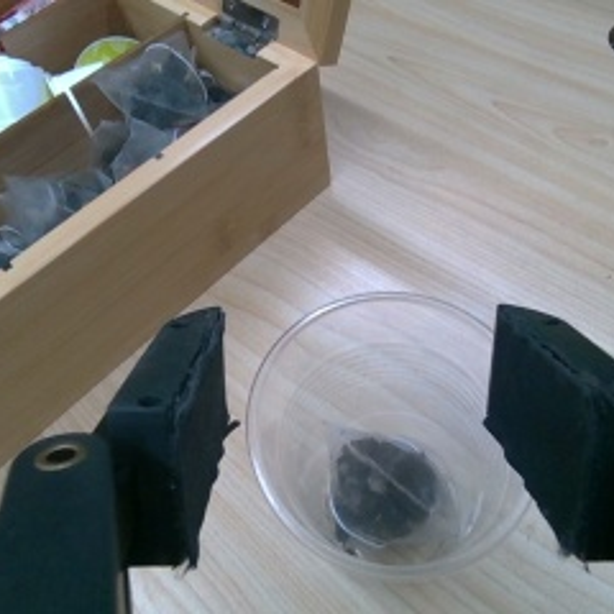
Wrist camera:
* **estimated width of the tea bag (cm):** 4.5
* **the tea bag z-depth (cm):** 20.4
